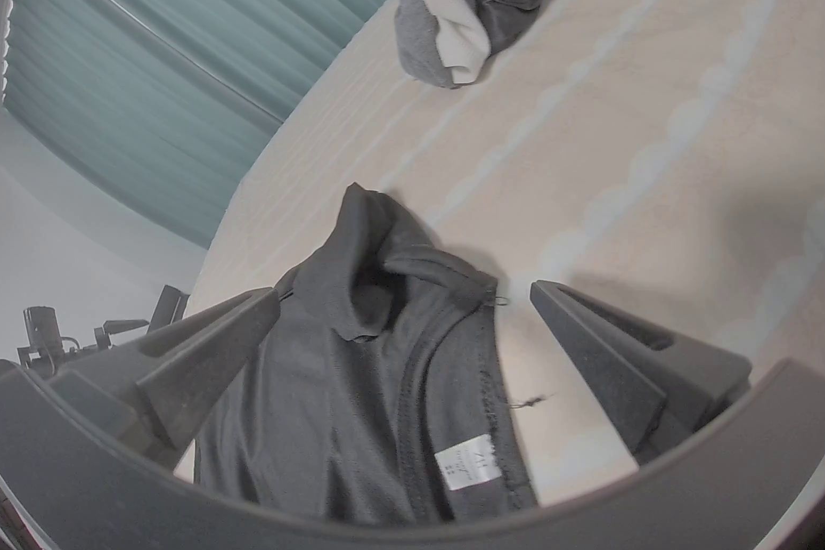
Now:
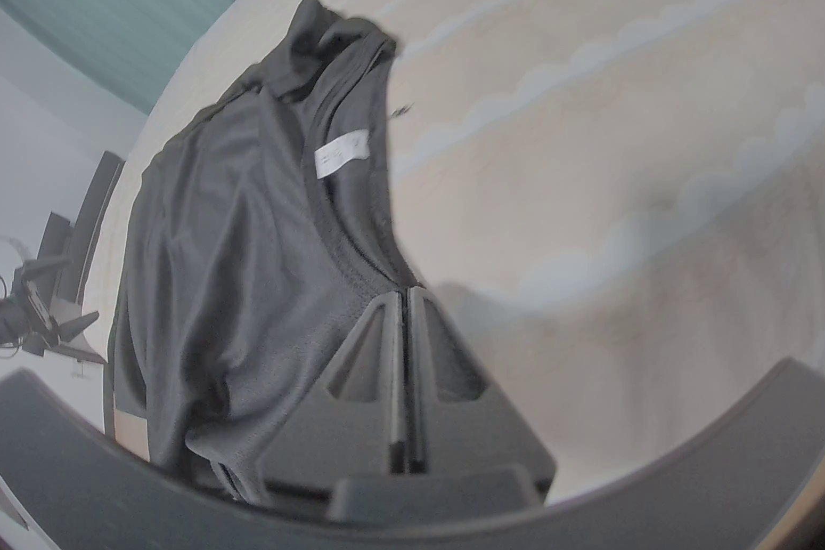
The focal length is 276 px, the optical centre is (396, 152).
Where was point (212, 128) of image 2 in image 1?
[271, 335]
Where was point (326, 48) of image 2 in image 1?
[395, 275]
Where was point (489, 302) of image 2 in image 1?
out of view
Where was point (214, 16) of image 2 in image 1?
[254, 149]
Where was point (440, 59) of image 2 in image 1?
hidden
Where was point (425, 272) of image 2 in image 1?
out of view
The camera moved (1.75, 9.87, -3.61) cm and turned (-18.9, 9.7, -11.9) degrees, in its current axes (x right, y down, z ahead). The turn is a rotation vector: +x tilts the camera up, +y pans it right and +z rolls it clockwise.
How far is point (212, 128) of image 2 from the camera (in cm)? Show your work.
In image 1: (271, 335)
Lens distortion: too large to triangulate
Estimated depth ≈ 28.9 cm
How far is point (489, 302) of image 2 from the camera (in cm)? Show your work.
In image 1: out of view, so can't triangulate
Estimated depth ≈ 8.7 cm
